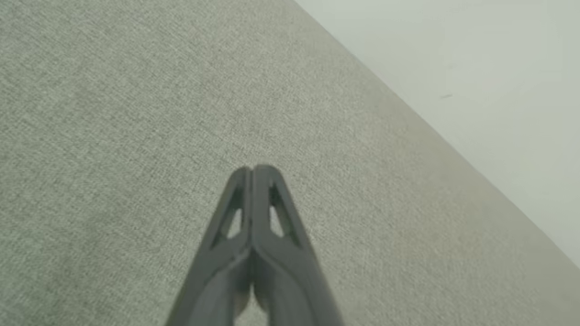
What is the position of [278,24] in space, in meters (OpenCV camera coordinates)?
(-0.009, -0.113, 0.366)

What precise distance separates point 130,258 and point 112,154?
46 millimetres

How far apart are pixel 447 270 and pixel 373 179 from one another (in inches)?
3.06

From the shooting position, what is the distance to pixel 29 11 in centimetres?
19.6

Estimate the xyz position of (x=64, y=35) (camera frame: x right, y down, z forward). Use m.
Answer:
(-0.105, -0.060, 0.201)

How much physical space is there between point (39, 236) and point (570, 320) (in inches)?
17.44

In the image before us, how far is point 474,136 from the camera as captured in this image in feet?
2.319

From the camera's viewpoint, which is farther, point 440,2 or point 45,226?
point 440,2

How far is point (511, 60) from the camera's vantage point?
0.636m

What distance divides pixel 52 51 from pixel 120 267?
103 mm

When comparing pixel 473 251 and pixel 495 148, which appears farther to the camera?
pixel 495 148

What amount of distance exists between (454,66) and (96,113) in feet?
1.865

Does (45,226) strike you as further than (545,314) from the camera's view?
No

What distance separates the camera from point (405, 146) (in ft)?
1.264

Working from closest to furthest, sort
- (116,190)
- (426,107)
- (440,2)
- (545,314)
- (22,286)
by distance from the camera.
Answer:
(22,286)
(116,190)
(545,314)
(440,2)
(426,107)

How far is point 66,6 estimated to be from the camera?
212 mm

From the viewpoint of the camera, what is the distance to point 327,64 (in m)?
0.384

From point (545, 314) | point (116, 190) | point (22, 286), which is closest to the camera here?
point (22, 286)

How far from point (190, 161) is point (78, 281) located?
77mm

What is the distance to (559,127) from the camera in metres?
0.680

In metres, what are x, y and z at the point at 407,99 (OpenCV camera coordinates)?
(0.173, -0.094, 0.686)

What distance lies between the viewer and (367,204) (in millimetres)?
284

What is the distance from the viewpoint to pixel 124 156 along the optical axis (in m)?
0.187
